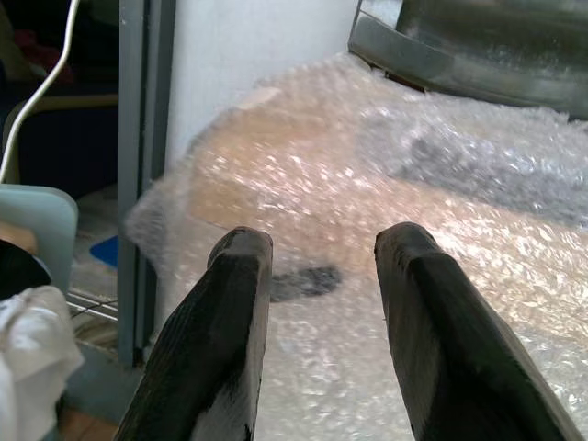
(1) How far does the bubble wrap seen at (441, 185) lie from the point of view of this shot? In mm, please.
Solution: 191
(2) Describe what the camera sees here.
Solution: Two dark gripper fingers reach in from the bottom, in front of a large sheet of clear bubble wrap lying on a pale surface. A dark, shiny metallic object is at the upper right. On the left there is a grey vertical post, a white cable, a pale blue-grey rounded object and some white fabric.
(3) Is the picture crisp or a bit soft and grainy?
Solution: A bit soft and grainy.
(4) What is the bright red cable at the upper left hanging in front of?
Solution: The cable at the upper left is white, not red, and it hangs in front of a dark area.
